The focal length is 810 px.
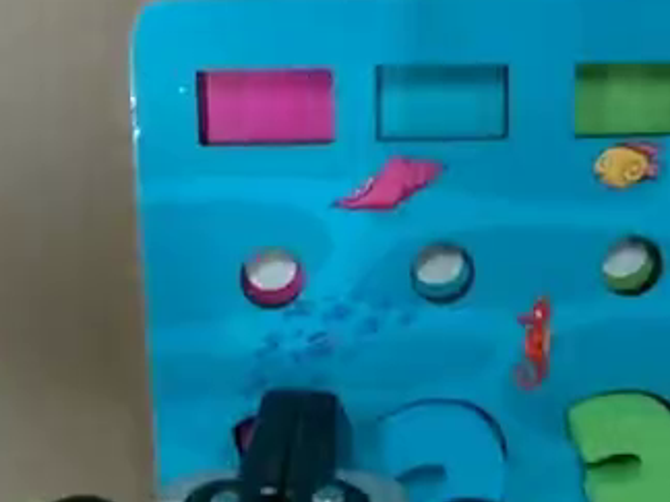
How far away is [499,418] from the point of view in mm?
160

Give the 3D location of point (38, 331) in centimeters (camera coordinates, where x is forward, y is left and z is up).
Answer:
(16.3, 5.9, -1.6)

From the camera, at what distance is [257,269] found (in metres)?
0.153

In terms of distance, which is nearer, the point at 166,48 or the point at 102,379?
the point at 166,48

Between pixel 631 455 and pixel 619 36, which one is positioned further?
pixel 631 455

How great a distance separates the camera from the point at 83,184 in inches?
6.12

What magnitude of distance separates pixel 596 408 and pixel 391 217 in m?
0.055

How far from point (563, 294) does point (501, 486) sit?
4.0cm

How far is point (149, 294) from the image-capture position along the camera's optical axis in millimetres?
154

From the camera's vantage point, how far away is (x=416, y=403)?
15.8cm

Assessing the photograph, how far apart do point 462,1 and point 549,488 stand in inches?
3.82

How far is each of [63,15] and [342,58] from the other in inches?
2.10

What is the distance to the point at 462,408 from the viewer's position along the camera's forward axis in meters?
0.157

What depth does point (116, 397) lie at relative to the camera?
167mm

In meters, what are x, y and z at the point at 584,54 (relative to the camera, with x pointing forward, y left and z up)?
(0.143, -0.046, 0.036)

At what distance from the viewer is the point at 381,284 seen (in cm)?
15.3

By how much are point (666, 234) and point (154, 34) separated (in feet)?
0.337

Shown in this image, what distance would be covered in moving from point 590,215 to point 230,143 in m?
0.069

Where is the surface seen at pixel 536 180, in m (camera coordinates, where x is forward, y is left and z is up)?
(0.149, -0.038, 0.013)

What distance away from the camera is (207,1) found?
142mm
